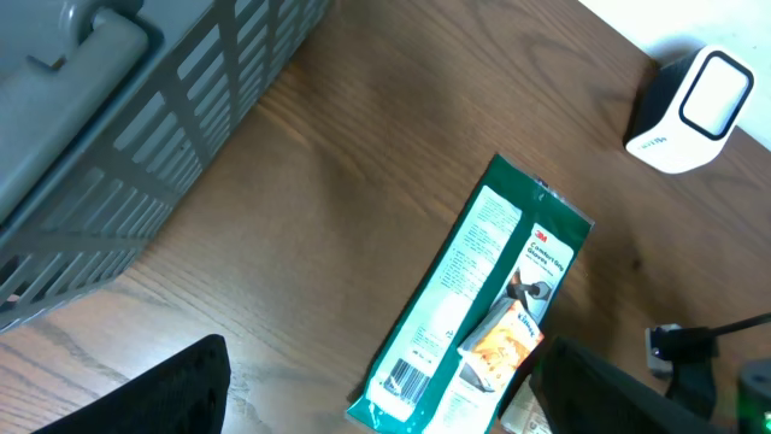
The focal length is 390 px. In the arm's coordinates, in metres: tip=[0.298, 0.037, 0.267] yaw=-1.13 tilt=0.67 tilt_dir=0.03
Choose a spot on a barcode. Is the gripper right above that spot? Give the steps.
Barcode: pixel (405, 385)
Spot straight below the gripper: (295, 296)
Offset right in the image ~ 0.101 m
Offset up in the image ~ -0.080 m
Image right, in the arm's axes = (cos(yaw), sin(yaw)) = (cos(-1.13), sin(-1.13)) = (0.427, -0.904)
Image up, in the arm's axes = (-sin(yaw), cos(yaw)) = (0.904, 0.427)
Move = offset right * image right + offset up * image up = 0.101 * (0.427, -0.904) + (-0.080) * (0.904, 0.427) = (-0.029, -0.125) m
Goal = tip + move = (0.298, 0.037) + (-0.029, -0.125) = (0.269, -0.088) m
Length of the move = sqrt((-0.029)**2 + (-0.125)**2) = 0.128 m
Lined up (within 0.02 m)? 0.128 >= 0.02, so no
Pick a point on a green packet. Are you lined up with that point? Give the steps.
Green packet: pixel (521, 230)
Spot straight below the gripper: (295, 296)
Offset right in the image ~ 0.230 m
Offset up in the image ~ 0.068 m
Image right, in the arm's axes = (cos(yaw), sin(yaw)) = (cos(-1.13), sin(-1.13)) = (0.427, -0.904)
Image up, in the arm's axes = (-sin(yaw), cos(yaw)) = (0.904, 0.427)
Move = offset right * image right + offset up * image up = 0.230 * (0.427, -0.904) + 0.068 * (0.904, 0.427) = (0.160, -0.179) m
Goal = tip + move = (0.298, 0.037) + (0.160, -0.179) = (0.458, -0.142) m
Length of the move = sqrt(0.160**2 + (-0.179)**2) = 0.240 m
Lined up (within 0.02 m)? 0.240 >= 0.02, so no
